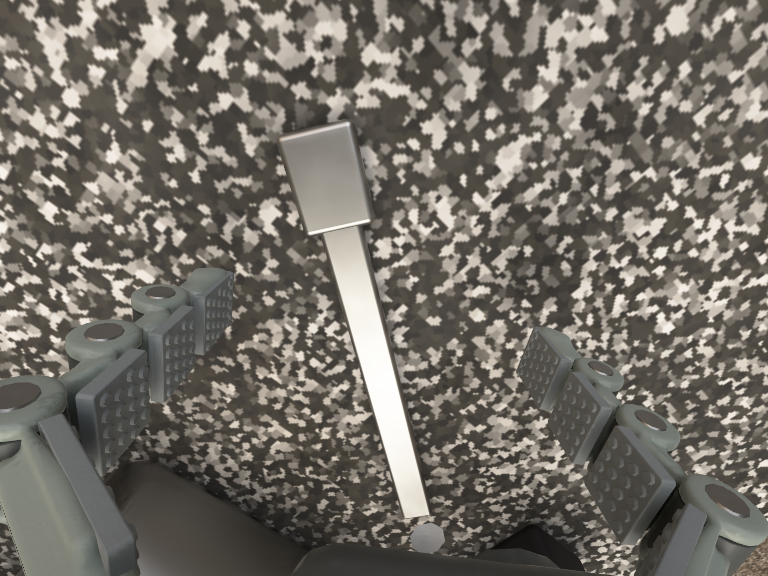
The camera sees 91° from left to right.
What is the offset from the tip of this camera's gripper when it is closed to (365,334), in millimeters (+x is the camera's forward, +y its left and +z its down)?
(22, 8, 7)

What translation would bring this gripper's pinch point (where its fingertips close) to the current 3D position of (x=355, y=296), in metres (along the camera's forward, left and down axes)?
(0.015, 0.012, -0.011)

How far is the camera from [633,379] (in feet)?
0.620

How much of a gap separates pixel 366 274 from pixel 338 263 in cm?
1.3

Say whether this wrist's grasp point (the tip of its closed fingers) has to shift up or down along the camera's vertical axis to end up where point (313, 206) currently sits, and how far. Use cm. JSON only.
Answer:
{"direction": "up", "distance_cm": 4.6}

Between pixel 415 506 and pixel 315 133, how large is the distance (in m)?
0.202

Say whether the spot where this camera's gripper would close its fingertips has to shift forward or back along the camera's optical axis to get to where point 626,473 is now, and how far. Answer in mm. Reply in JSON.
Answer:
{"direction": "back", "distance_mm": 55}

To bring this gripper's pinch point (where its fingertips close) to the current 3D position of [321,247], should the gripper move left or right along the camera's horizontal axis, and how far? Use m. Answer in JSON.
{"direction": "left", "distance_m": 0.026}

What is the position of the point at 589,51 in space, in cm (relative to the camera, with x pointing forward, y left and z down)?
(13.3, -7.3, -8.4)

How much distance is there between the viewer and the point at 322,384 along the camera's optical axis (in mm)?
188

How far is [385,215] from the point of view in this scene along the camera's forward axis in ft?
0.510

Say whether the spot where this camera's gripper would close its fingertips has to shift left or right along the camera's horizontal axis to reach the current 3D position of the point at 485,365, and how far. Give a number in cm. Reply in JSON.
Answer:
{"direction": "right", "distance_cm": 5.0}

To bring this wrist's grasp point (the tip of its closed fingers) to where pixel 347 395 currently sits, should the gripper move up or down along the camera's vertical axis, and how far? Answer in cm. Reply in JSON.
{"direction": "down", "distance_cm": 4.0}

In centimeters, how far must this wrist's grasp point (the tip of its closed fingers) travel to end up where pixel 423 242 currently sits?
3.9

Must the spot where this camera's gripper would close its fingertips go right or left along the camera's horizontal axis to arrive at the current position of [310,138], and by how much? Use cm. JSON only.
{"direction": "left", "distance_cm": 2.7}

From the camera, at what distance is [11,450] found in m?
0.065

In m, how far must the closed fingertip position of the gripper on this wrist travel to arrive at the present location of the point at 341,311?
0.030

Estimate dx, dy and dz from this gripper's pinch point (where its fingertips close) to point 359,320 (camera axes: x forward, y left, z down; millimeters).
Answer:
(20, 11, 0)

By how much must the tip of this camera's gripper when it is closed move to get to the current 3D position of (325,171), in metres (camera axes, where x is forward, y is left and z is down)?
(-0.006, 0.022, -0.058)
